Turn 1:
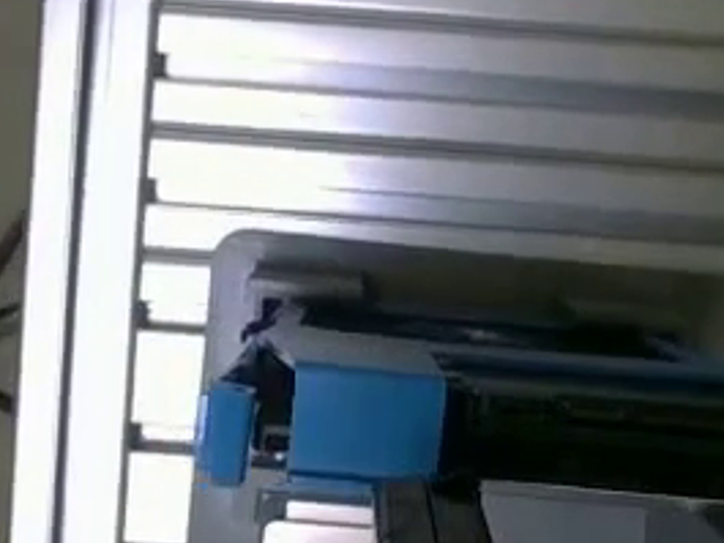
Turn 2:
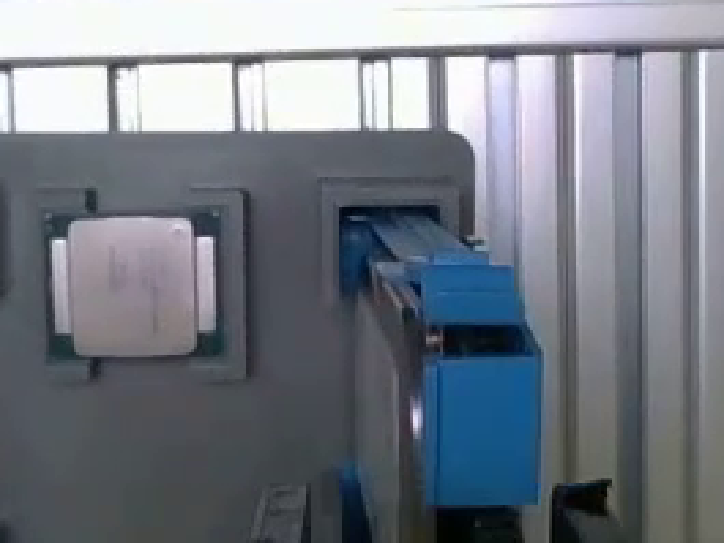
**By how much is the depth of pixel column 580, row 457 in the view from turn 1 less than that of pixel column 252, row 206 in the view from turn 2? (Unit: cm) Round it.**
13 centimetres

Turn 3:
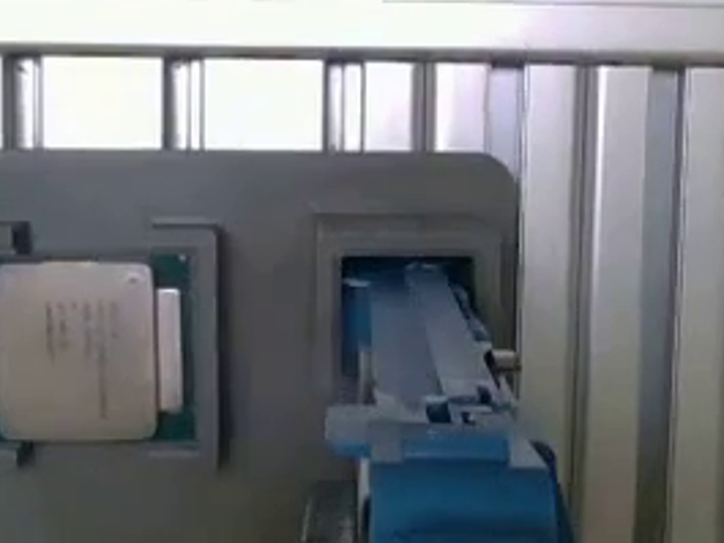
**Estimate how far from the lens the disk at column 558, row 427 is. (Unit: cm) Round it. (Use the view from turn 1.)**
~20 centimetres

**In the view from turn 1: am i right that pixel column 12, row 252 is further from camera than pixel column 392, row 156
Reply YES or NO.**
YES

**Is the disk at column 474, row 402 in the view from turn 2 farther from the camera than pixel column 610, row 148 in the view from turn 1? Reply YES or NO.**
NO

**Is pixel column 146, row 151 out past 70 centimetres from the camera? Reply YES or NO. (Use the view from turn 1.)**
NO

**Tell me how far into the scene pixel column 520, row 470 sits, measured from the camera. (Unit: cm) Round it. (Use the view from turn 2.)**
~19 centimetres

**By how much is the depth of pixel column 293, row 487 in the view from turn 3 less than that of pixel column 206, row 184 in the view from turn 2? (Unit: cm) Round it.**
6 centimetres

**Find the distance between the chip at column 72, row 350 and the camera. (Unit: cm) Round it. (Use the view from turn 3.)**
~25 centimetres

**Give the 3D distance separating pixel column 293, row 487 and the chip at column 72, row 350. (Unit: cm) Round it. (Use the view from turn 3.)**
~6 centimetres

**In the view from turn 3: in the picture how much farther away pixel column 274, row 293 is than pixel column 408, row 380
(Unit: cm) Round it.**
~9 centimetres

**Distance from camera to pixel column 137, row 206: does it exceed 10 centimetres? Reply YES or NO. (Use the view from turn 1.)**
YES

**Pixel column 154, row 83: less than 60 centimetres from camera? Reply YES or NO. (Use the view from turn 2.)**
YES

